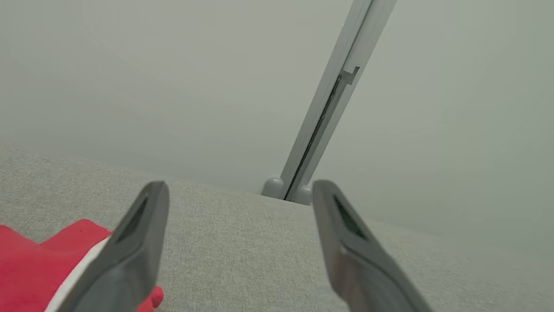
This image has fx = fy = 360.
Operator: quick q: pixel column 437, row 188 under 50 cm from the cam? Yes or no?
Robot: No
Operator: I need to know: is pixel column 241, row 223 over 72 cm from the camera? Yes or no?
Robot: No
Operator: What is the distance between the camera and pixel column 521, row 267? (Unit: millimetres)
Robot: Maybe 506 mm.
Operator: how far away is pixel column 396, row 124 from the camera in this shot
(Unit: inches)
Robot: About 29.1 in from the camera.
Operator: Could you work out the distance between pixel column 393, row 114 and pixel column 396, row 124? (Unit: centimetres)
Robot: ~2.3 cm
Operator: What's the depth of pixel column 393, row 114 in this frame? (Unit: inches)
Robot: About 28.7 in from the camera.
